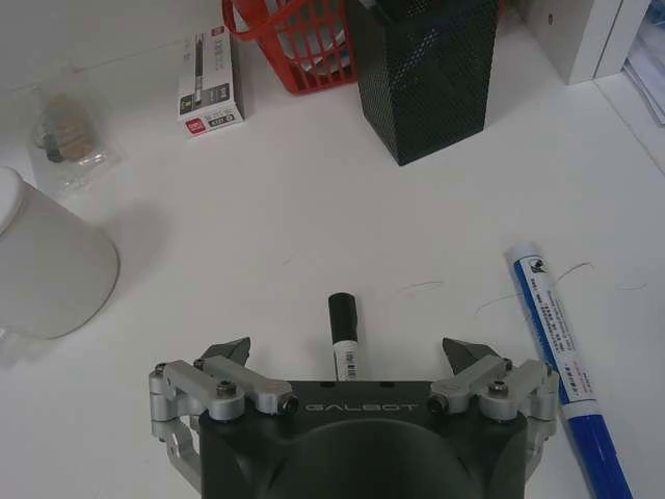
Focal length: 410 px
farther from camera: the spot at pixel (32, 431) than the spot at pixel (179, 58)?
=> No.
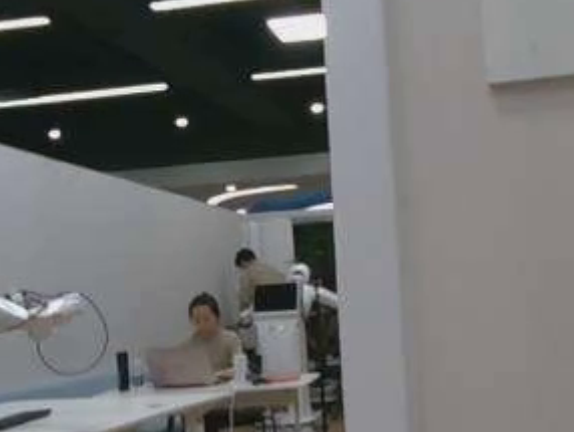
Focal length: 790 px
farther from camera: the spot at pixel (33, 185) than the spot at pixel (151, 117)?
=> No.
